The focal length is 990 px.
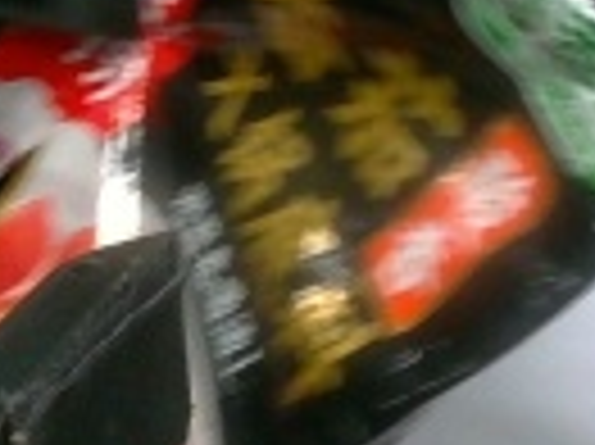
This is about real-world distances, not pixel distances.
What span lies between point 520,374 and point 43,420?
0.981 ft

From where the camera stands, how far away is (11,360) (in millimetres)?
73

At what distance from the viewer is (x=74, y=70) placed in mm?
225

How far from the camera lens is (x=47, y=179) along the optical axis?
22.4cm

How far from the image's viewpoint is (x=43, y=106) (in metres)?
0.230

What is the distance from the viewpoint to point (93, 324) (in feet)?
0.259

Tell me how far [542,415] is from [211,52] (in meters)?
0.197

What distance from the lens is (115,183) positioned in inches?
8.19

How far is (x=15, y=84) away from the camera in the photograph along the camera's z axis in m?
0.237

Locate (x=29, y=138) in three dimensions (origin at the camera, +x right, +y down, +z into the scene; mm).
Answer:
(-59, -19, 231)

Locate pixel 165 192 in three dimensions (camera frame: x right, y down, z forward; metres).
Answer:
(-0.025, -0.006, 0.195)

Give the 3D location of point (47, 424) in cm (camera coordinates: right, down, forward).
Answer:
(-1.7, 1.4, 6.9)

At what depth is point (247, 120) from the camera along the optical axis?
0.603 ft

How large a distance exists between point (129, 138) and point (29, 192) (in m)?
0.033

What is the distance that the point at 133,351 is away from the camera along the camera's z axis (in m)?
0.084
